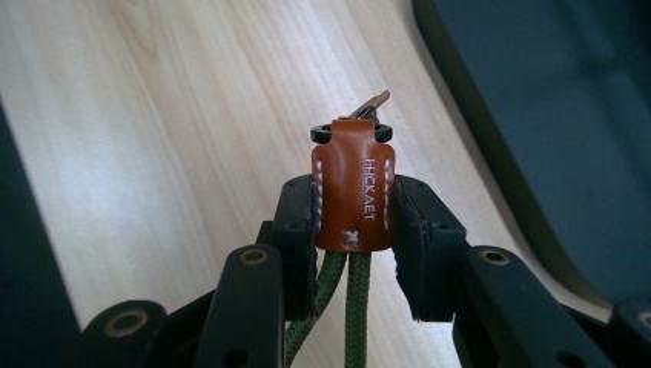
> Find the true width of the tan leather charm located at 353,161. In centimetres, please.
Maybe 2.0cm.
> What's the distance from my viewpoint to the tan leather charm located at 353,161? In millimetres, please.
The camera is 89mm from the tan leather charm located at 353,161.
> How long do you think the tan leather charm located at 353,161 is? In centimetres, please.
Looks like 3.6cm.
